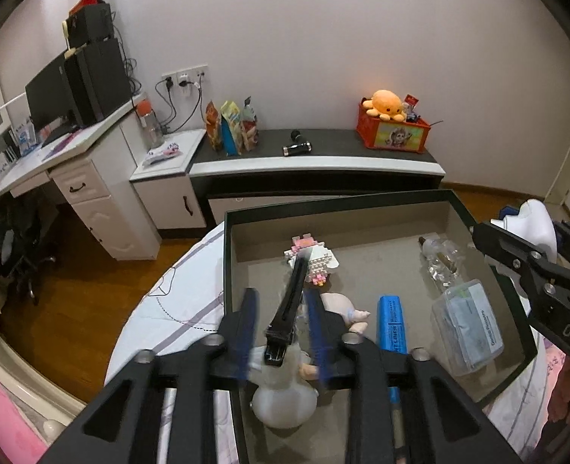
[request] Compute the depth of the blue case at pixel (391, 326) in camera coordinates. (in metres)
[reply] roughly 0.178 metres
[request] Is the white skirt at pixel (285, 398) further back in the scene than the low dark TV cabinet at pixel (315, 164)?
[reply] no
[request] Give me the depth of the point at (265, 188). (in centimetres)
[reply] roughly 97.1 centimetres
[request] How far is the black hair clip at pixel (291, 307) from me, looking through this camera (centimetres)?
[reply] roughly 10.7 centimetres
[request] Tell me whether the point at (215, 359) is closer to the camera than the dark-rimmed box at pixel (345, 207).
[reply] yes
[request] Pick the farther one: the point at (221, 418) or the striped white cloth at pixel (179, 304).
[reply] the striped white cloth at pixel (179, 304)
